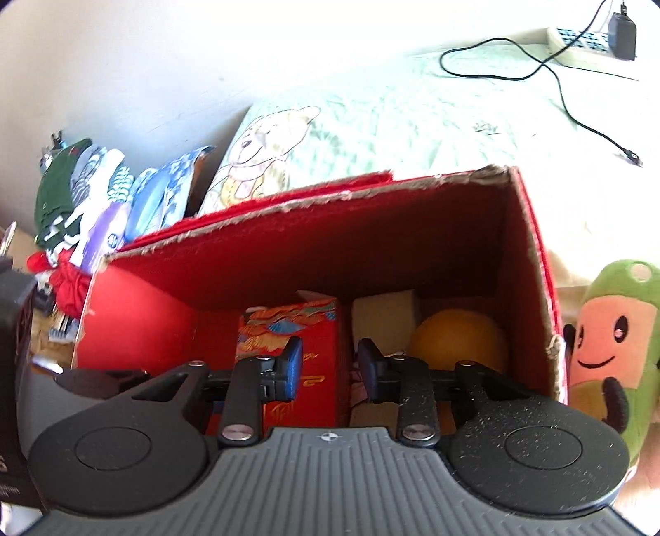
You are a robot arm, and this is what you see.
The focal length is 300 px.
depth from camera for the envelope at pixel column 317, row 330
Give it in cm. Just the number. 19.4
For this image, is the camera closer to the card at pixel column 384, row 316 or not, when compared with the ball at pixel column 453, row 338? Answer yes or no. no
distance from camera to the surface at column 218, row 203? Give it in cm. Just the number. 38.9
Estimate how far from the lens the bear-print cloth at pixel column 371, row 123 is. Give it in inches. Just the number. 13.5
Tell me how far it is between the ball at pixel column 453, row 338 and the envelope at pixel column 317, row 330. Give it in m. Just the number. 0.090
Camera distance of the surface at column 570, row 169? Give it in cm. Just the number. 21.2
